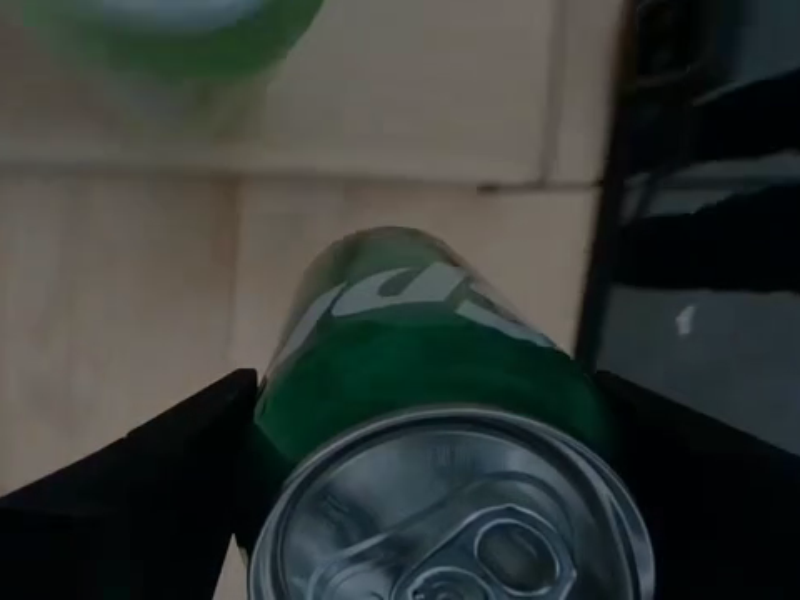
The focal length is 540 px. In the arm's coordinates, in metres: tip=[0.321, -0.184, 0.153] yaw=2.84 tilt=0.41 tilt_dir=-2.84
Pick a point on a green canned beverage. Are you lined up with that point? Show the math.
Green canned beverage: pixel (434, 434)
Where the gripper would land: (423, 399)
Offset right in the image: about -0.013 m (measured in the arm's xy plane; from this camera angle, the point appears right of the landing spot)
Offset up in the image: about 0.006 m (measured in the arm's xy plane; from this camera angle, the point appears below the landing spot)
Image right, in the arm's axes = (cos(yaw), sin(yaw)) = (cos(2.84), sin(2.84)) = (-0.955, 0.297)
Image up, in the arm's axes = (-sin(yaw), cos(yaw)) = (-0.297, -0.955)
Move = offset right * image right + offset up * image up = -0.013 * (-0.955, 0.297) + 0.006 * (-0.297, -0.955) = (0.011, -0.010) m
Goal = tip + move = (0.321, -0.184) + (0.011, -0.010) = (0.332, -0.194) m
Distance to move = sqrt(0.011^2 + (-0.010)^2) = 0.015 m
Lined up (within 0.02 m)? 0.015 < 0.02, so yes
